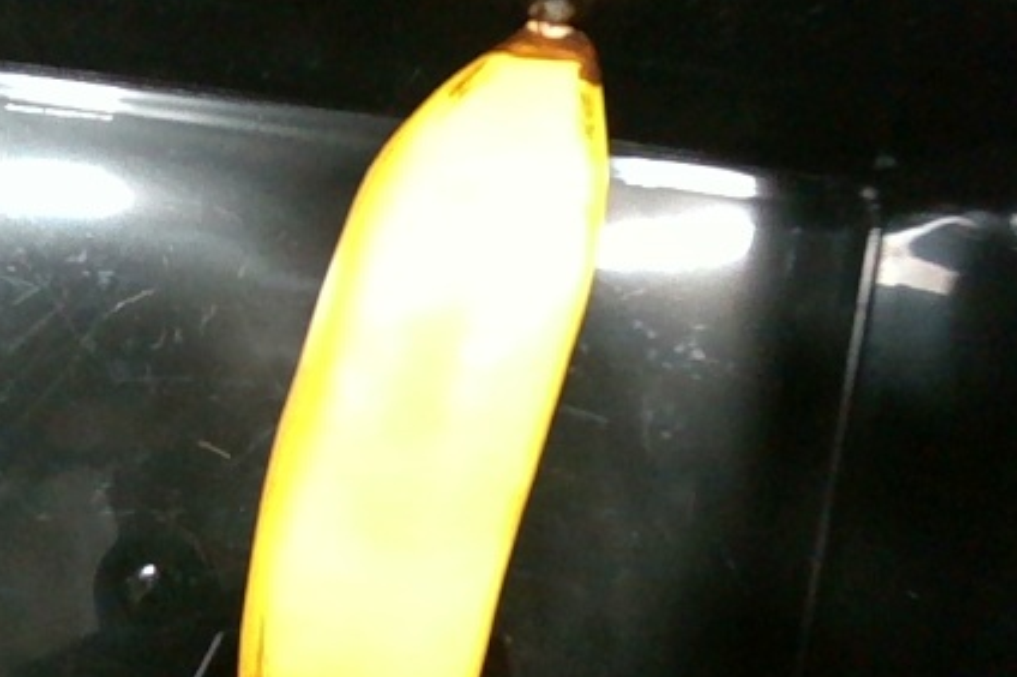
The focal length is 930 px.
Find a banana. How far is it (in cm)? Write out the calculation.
Position in the image: (447, 320)
Edges: (275, 448), (523, 504)
Size in the image = √((523 - 275)² + (504 - 448)²) = 254 px
True size ≈ 3.4 cm
Depth = focal length × true size / size in the image = 930 × 3.4 / 254 = 12.4 cm
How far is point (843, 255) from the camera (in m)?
0.204
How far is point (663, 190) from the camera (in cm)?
20.2
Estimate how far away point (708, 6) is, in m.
0.117
